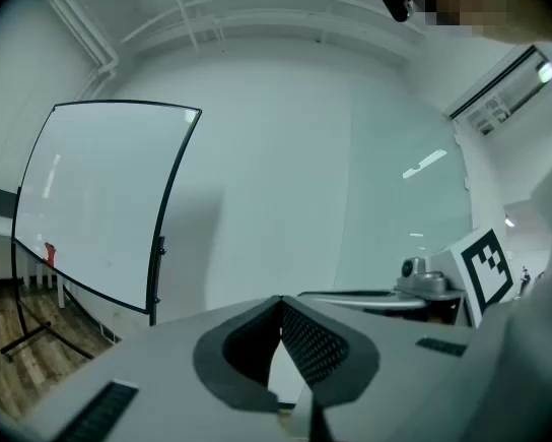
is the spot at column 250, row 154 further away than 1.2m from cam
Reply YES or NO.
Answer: NO
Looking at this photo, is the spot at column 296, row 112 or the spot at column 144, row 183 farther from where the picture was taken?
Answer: the spot at column 296, row 112
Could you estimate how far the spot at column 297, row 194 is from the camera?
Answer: roughly 0.929m
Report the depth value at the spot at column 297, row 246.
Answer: roughly 0.902m
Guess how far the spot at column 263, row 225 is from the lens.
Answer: roughly 0.891m
